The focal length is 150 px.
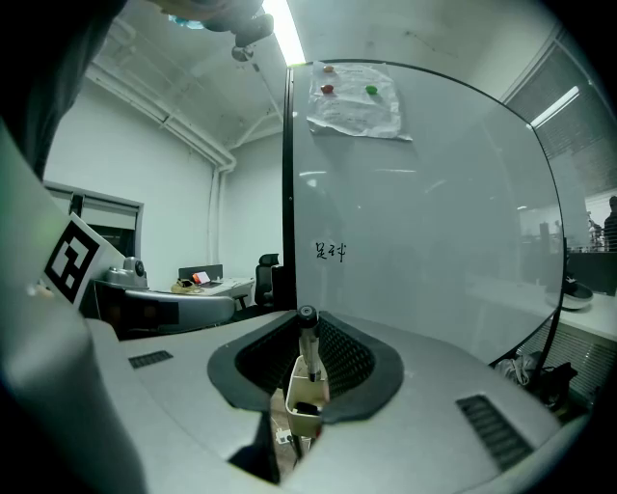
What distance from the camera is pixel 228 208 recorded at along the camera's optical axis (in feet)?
7.962

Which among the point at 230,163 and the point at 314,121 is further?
the point at 230,163

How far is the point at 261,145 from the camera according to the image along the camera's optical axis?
242.0cm

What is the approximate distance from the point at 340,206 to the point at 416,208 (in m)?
0.134

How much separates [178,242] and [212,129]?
2.083 m

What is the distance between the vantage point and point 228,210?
242.3cm

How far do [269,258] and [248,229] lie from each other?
0.723m

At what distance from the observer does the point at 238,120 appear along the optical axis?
2.052 m

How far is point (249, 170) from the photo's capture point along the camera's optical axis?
7.917 feet

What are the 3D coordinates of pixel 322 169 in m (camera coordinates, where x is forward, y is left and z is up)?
(0.237, -0.023, 0.130)

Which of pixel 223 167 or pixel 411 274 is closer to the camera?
pixel 411 274

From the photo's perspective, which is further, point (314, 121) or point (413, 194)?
point (314, 121)

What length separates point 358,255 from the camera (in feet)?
0.738

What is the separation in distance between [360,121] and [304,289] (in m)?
0.336

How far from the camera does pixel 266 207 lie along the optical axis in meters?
2.294

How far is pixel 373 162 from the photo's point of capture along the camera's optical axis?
225 millimetres

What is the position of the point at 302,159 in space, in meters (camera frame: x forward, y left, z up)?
(0.242, 0.013, 0.153)

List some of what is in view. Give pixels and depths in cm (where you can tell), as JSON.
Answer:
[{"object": "whiteboard marker", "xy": [308, 343], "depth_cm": 10.4}, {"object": "small marker tray", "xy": [294, 398]}]
